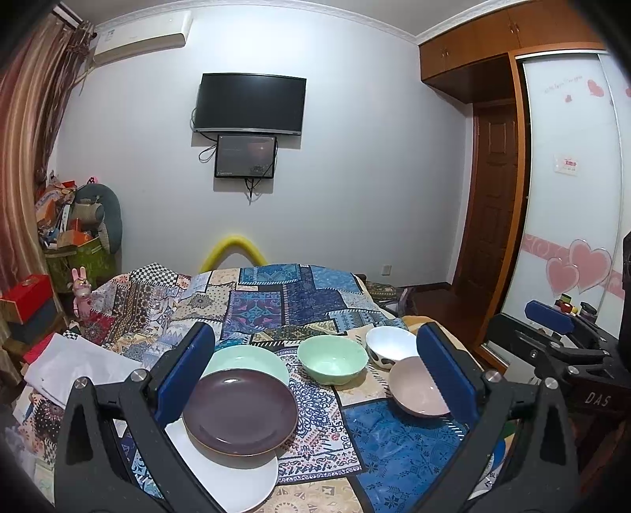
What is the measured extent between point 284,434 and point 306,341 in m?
0.23

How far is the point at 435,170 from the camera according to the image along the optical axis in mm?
1916

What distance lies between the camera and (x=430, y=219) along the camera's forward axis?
2051 millimetres

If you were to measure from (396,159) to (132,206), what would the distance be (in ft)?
6.69

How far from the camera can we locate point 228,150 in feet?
4.50

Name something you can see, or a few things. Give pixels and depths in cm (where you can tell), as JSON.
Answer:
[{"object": "dark purple plate", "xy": [239, 416], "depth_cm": 32.2}, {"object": "green bowl", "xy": [333, 359], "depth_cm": 50.2}, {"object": "white folded cloth", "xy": [75, 367]}, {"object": "light green plate", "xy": [248, 357], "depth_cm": 48.5}, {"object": "pink bowl", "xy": [417, 388], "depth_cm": 41.3}, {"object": "patchwork cloth", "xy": [275, 299], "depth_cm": 88.1}]

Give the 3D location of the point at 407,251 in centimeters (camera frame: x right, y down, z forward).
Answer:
(82.8, -3.0, 208.4)

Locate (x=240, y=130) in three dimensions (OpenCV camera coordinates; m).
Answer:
(-0.486, -0.802, 1.353)

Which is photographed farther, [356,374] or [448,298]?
[448,298]

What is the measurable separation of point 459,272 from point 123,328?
265.3 cm

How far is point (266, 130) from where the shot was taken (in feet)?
4.61

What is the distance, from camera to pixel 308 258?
182.5 cm

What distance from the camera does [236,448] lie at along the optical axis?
250mm

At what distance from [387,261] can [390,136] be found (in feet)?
3.48

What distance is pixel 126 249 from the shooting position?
1.38 m

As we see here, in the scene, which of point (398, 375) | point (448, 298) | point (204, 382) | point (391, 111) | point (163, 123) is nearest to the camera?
point (204, 382)

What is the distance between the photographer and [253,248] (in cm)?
166.2

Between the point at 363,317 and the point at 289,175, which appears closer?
the point at 363,317
